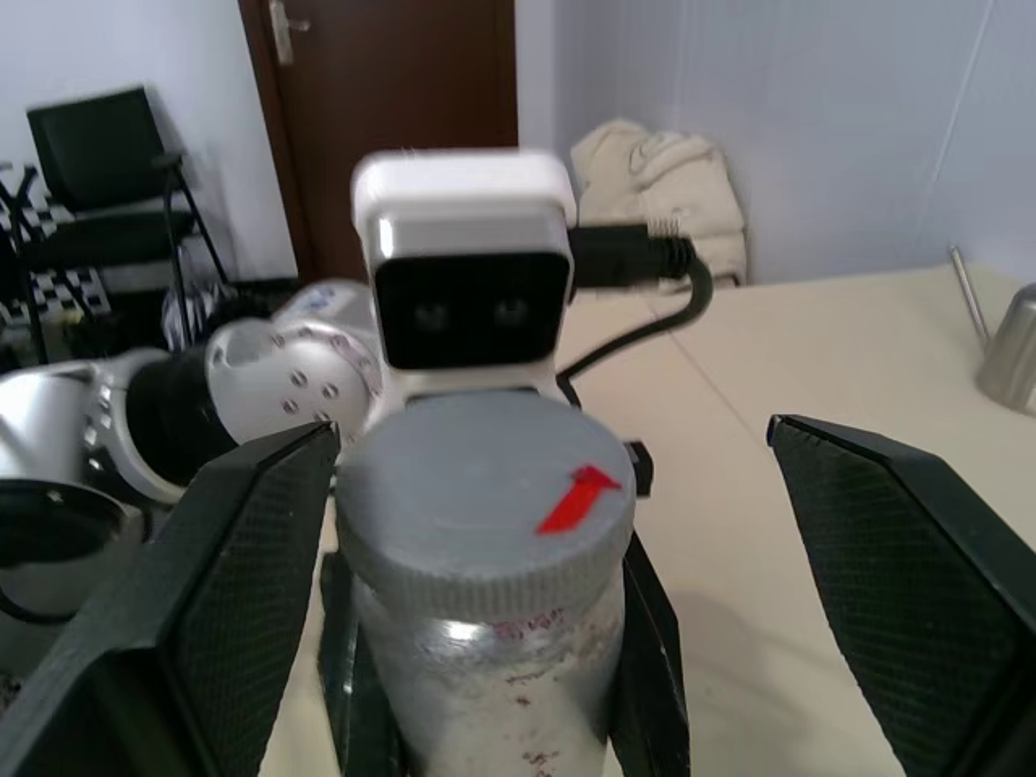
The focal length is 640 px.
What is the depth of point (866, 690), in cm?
7.7
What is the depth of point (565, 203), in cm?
12.9
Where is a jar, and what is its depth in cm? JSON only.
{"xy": [488, 591], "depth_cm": 7.0}
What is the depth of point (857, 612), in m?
0.079
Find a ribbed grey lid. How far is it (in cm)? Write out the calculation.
Position in the image: (447, 492)
Opposite edges: (339, 506), (633, 506)
Size in the image = 633 - 339 = 294 px
Actual size: about 3.8 cm
Distance from the camera = focal length * actual size / size in the image = 640 * 3.8 / 294 = 8.3 cm
